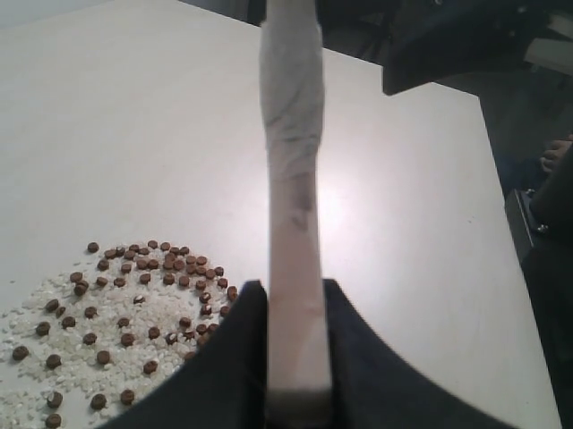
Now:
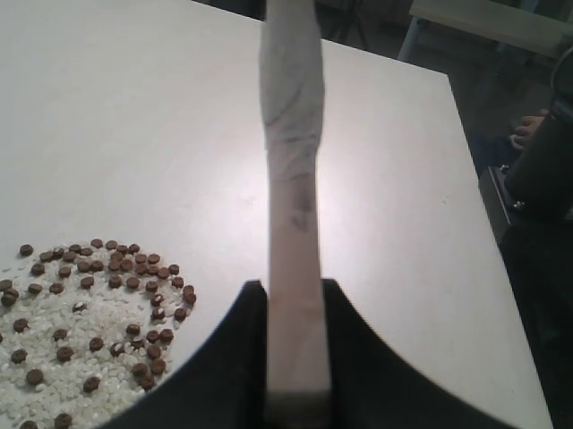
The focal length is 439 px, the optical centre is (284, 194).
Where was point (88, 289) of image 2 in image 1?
[146, 284]
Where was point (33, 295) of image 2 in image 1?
[100, 287]
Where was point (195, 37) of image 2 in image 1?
[237, 55]
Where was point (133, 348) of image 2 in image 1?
[185, 338]
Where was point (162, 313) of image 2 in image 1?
[209, 309]
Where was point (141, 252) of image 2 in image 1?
[190, 254]
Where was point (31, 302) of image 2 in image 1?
[99, 293]
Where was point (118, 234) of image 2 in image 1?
[170, 237]
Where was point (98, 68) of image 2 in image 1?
[150, 83]
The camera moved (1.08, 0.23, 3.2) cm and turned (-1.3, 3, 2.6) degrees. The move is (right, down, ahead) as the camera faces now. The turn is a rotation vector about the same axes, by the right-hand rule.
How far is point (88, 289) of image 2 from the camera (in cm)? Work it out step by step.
In image 1: (146, 284)
Lens distortion: small
Without the rotation = (146, 284) rotated by (1.3, -3, -2.6) degrees = (125, 282)
Parallax in x = 125 - 88 = 37 px
Pixels from centre = 125 - 284 = -159 px
Depth = (focal length * move right - pixels from centre * move ahead) / parallax = (439 * 1.08 - (-159) * 3.2) / 37 = (474.12 - (-508.8)) / 37 = 982.92 / 37 = 26.6 cm
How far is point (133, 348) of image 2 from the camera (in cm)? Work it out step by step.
In image 1: (185, 338)
Lens distortion: small
Without the rotation = (185, 338) rotated by (1.3, -3, -2.6) degrees = (168, 334)
Parallax in x = 168 - 133 = 35 px
Pixels from centre = 168 - 284 = -116 px
Depth = (focal length * move right - pixels from centre * move ahead) / parallax = (439 * 1.08 - (-116) * 3.2) / 35 = (474.12 - (-371.2)) / 35 = 845.32 / 35 = 24.2 cm
